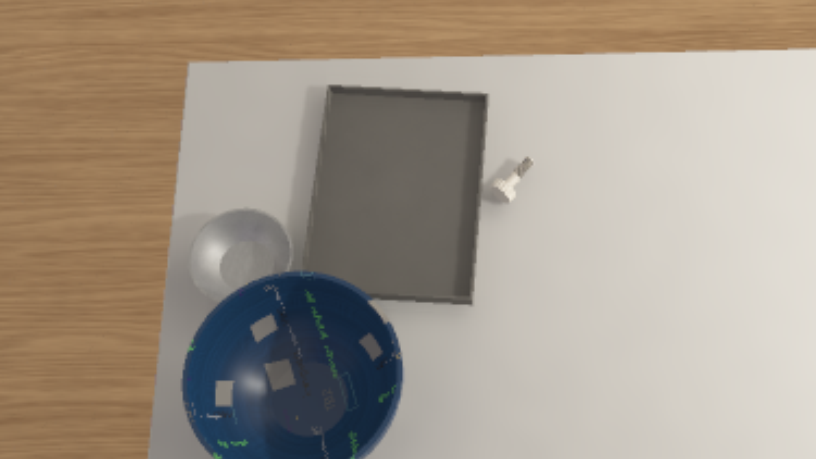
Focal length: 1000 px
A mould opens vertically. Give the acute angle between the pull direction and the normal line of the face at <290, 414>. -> around 1 deg
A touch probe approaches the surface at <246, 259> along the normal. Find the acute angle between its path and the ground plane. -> around 90 deg
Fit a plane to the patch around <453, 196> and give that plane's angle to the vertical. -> around 90 deg
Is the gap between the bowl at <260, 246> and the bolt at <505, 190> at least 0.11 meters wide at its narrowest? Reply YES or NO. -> YES
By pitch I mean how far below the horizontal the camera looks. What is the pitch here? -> around 66 deg
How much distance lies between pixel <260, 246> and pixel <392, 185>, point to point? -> around 0.16 meters
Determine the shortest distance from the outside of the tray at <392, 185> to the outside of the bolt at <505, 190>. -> around 0.01 meters
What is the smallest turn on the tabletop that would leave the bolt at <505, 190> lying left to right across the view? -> around 50 deg
